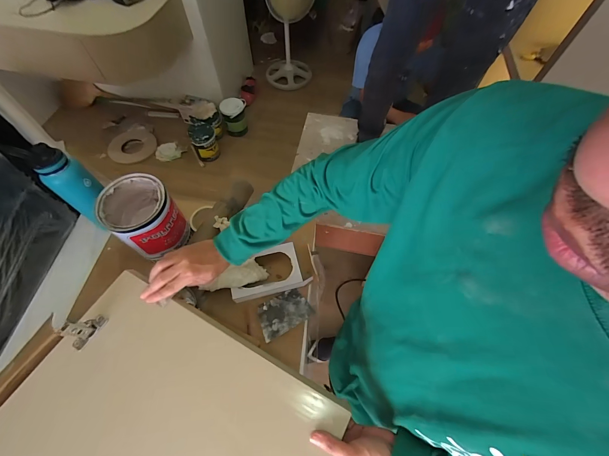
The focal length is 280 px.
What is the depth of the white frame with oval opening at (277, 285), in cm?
75.7
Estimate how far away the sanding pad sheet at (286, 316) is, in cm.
72.9
